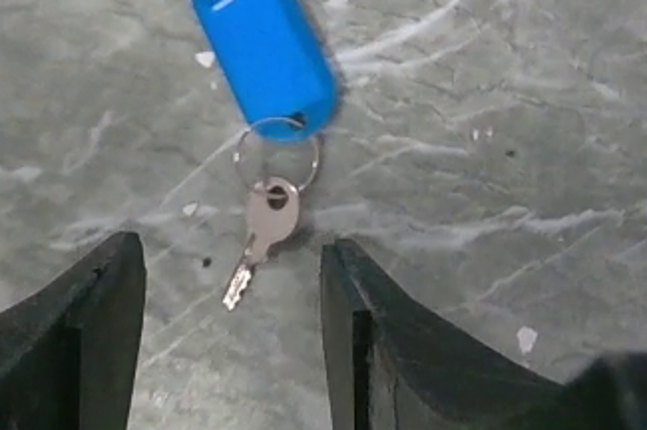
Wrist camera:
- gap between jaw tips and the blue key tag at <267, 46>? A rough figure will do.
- About 48 millimetres
